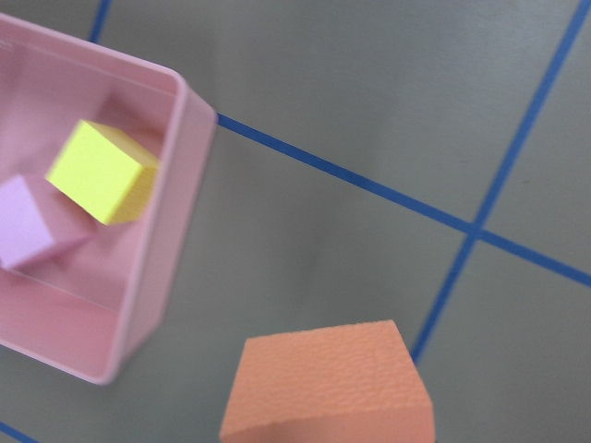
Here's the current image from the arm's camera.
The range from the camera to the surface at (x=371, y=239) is 38.6 centimeters.
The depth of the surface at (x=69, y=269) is 42.5 centimeters.
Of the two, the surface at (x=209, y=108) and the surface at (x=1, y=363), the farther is the surface at (x=1, y=363).
